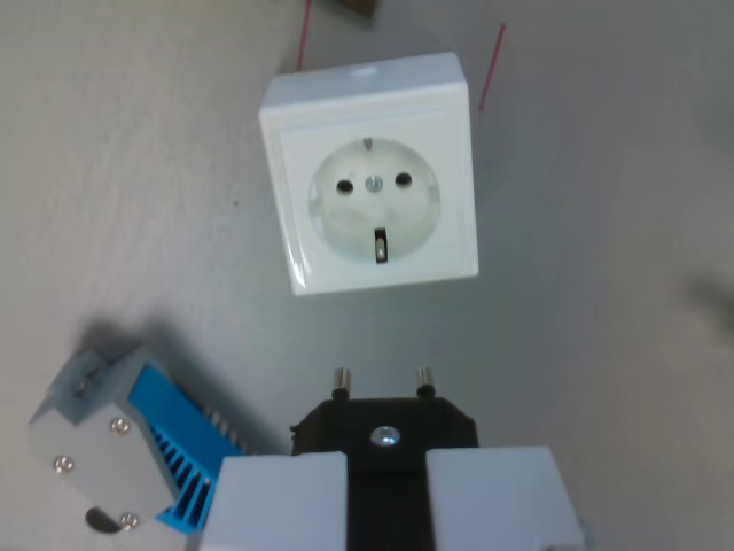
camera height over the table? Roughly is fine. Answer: Approx. 242 mm.
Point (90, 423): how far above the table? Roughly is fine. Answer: Approx. 40 mm.
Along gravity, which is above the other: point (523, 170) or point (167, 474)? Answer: Point (167, 474).
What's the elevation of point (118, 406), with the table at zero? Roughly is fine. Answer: Approx. 39 mm.
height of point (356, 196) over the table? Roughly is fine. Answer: Approx. 37 mm.
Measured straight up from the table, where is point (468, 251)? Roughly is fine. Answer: Approx. 48 mm.
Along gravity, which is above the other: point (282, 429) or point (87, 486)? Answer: Point (87, 486).
